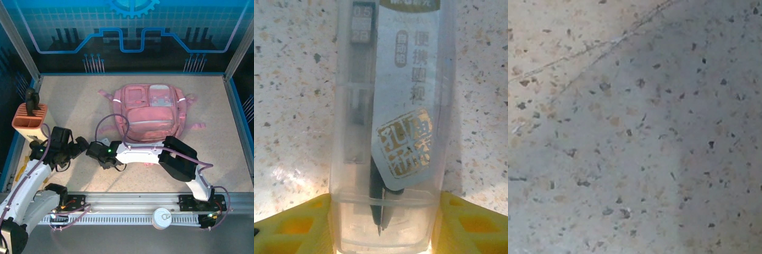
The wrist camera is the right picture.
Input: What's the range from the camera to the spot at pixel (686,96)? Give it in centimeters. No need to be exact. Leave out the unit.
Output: 19
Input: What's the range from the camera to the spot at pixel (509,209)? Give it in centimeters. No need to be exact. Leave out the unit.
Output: 18
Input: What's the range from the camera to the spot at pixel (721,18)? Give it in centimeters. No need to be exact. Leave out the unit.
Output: 19
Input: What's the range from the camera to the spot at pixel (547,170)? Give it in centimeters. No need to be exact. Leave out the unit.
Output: 18
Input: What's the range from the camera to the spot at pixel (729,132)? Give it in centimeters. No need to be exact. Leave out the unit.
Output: 20
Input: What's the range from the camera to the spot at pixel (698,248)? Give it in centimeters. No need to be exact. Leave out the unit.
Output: 21
